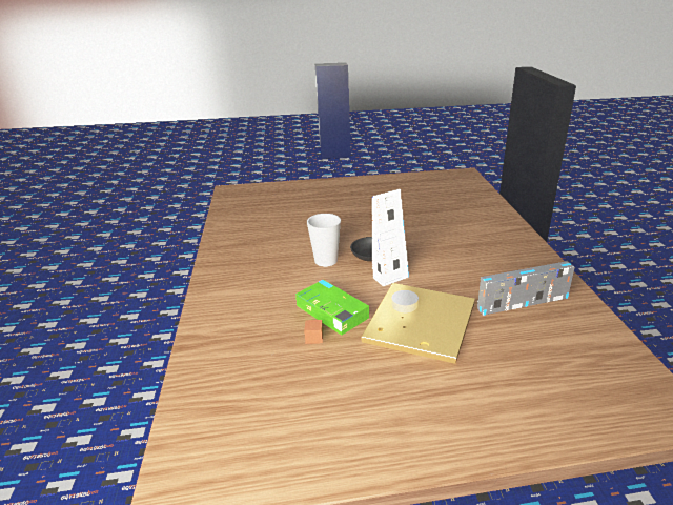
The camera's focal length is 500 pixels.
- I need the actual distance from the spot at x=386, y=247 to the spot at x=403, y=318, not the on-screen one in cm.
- 15.8 cm.
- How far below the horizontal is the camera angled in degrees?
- 30 degrees.
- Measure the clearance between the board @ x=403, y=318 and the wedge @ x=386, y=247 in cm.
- 1.5 cm.
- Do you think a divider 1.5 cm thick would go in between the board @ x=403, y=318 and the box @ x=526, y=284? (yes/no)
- No.
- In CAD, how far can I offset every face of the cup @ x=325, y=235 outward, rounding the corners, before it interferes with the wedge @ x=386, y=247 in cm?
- 8.8 cm.
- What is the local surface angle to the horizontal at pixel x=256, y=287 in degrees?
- 0 degrees.
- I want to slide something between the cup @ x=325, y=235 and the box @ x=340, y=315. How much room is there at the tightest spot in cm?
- 9.0 cm.
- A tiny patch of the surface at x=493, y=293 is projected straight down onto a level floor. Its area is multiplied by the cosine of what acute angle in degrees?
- 90 degrees.
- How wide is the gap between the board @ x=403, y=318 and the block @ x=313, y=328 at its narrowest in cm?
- 6.6 cm.
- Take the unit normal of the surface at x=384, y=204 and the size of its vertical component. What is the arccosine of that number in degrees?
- 78 degrees.
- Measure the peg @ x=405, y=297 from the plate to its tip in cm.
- 1.6 cm.
